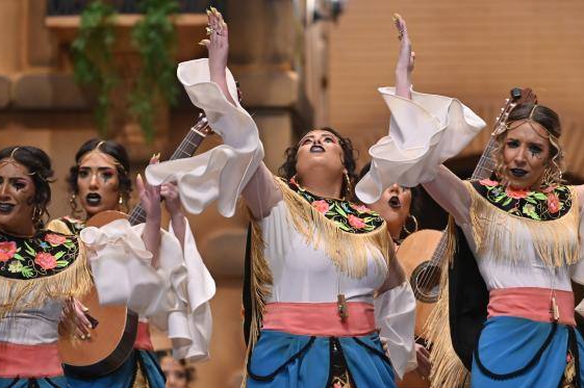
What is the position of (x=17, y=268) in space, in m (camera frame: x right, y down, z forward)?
(-0.88, 0.24, 8.82)

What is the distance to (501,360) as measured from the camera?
8.85 metres

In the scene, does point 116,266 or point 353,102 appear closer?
point 116,266

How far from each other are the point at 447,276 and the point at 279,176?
720mm

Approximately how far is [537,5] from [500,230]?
13376 mm

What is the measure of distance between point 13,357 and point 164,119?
6.64m

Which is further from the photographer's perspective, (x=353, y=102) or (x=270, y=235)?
(x=353, y=102)

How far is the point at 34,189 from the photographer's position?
29.8 feet

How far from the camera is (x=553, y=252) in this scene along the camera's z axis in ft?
29.6

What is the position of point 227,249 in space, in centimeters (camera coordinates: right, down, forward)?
(-36, 30, 1515)

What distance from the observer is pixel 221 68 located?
28.2 ft

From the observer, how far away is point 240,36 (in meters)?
15.5

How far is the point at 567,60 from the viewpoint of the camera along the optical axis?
2204cm

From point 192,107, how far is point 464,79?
669 cm

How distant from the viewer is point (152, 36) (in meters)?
14.9

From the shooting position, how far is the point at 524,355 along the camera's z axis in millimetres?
8817

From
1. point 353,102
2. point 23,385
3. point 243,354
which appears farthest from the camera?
point 353,102

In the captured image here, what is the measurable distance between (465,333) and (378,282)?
0.47 meters

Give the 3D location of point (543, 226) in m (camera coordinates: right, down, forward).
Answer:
(0.83, 0.11, 9.07)

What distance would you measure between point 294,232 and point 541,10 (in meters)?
13.6

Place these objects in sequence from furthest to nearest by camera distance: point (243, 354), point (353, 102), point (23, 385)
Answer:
point (353, 102) → point (243, 354) → point (23, 385)

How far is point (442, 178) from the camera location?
9.02 metres

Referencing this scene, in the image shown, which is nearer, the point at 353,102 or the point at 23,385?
the point at 23,385
